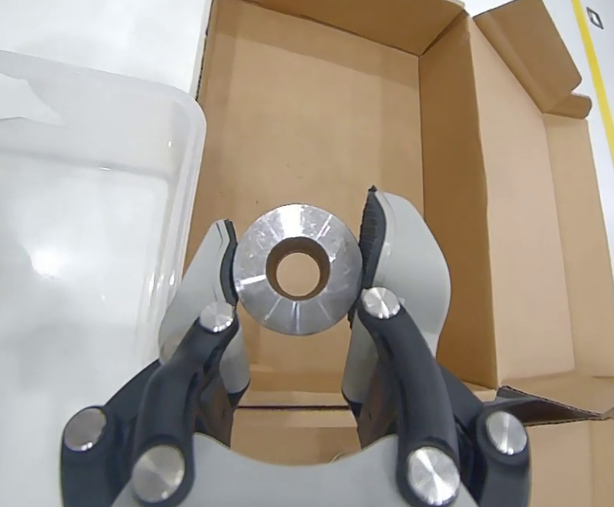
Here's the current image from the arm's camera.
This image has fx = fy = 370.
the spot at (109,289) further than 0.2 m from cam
Yes.
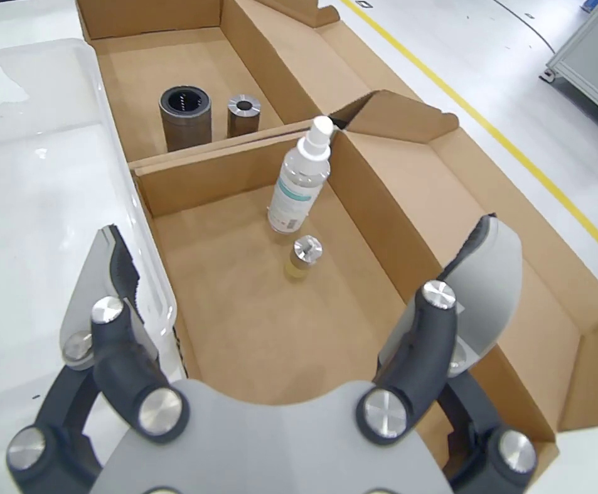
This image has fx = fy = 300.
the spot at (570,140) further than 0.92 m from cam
Yes.
